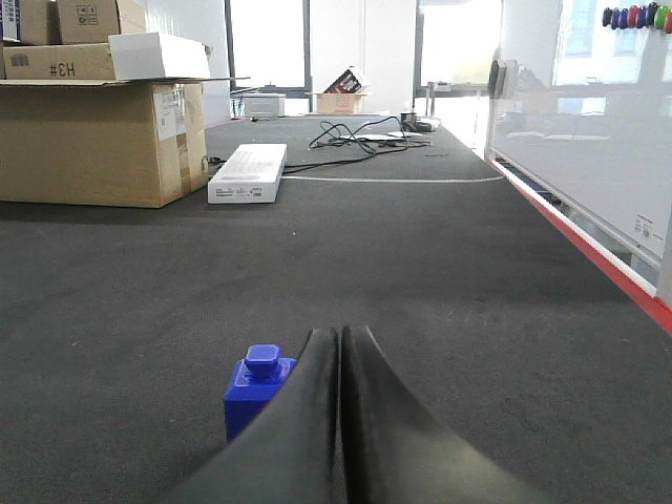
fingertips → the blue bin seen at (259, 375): 224 mm
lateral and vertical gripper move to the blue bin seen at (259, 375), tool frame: left by 47 mm / down by 131 mm
